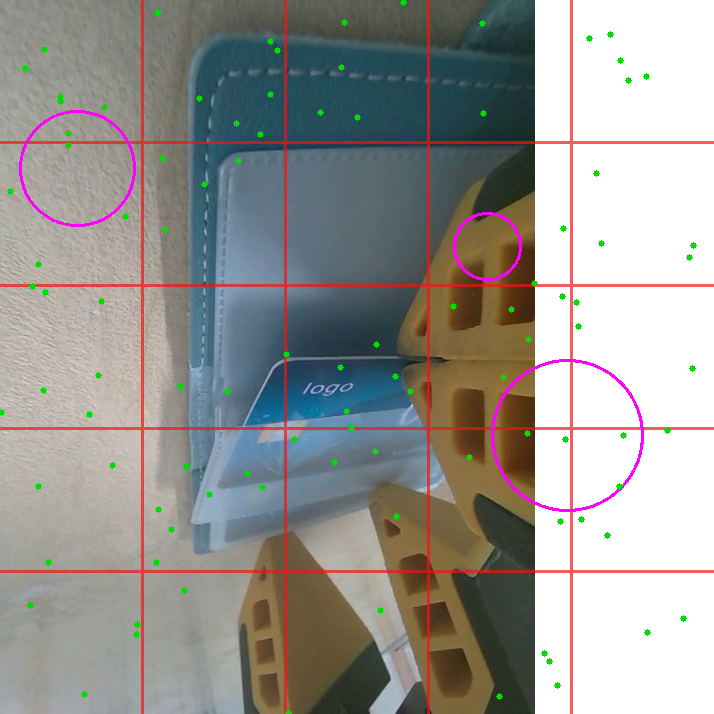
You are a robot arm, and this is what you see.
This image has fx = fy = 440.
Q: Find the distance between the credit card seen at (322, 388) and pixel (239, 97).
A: 5.8 cm.
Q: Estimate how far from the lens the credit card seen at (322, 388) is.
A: 9.7 cm.
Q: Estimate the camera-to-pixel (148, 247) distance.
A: 7.7 cm.
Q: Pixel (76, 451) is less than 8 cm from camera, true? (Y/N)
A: N.
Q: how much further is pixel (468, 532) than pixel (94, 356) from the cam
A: 3.7 cm.
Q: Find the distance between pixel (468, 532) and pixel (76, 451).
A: 11.3 cm.
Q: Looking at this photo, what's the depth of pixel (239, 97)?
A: 6.1 cm.
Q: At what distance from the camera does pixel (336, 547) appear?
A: 22.7 cm.
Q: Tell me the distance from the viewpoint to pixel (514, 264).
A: 6.0 cm.
